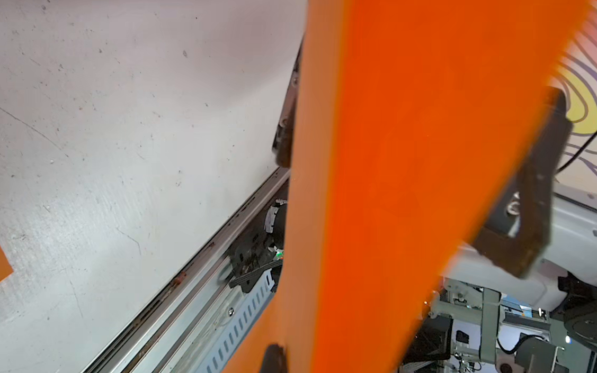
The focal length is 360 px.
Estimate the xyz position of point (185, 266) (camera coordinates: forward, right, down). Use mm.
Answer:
(369, -119, 78)

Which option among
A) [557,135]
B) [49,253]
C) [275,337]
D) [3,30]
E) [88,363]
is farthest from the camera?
[88,363]

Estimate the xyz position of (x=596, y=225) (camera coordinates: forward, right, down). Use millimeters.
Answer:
(320, 254, 30)

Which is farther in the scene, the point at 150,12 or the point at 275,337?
the point at 150,12

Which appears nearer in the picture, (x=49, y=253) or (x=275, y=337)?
(x=275, y=337)

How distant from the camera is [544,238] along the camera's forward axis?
0.116 meters

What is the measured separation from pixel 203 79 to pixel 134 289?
0.205 metres

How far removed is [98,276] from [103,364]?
0.070 metres

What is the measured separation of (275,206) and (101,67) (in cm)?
28.7

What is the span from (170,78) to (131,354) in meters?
0.238

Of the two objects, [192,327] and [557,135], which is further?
[192,327]

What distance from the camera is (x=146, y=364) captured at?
0.332 metres

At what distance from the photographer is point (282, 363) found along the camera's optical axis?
0.087 m

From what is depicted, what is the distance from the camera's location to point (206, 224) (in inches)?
15.45

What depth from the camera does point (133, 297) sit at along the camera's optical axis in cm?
31.2

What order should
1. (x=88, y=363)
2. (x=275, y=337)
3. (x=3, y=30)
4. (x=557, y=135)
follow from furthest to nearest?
(x=88, y=363) > (x=3, y=30) > (x=557, y=135) > (x=275, y=337)

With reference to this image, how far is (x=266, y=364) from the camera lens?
86mm

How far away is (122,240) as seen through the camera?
0.973 feet

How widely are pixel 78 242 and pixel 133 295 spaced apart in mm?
75

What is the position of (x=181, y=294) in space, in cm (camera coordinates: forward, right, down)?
(36.4, -12.1, 10.3)

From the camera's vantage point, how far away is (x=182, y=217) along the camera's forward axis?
0.358 m

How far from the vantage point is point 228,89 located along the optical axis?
0.408m

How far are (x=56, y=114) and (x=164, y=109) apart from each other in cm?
9.8
